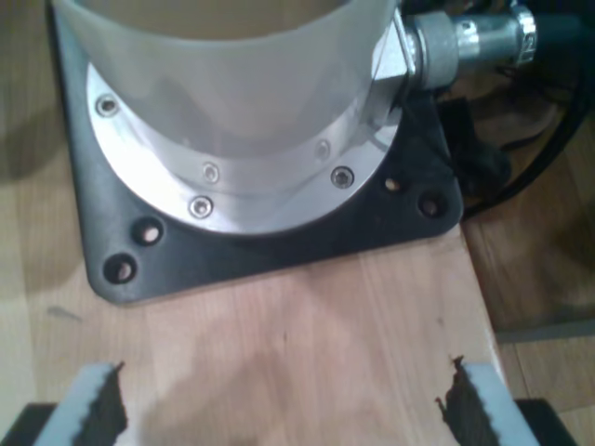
the surface at (295, 426) distance to camera (mm) ... 209
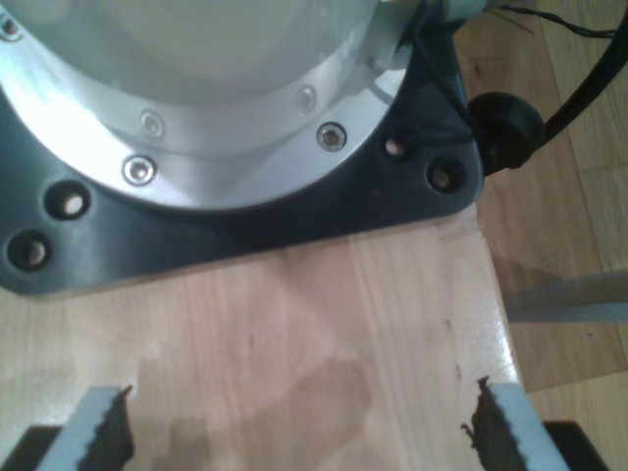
the surface at (238, 274) distance to camera (mm) ... 179
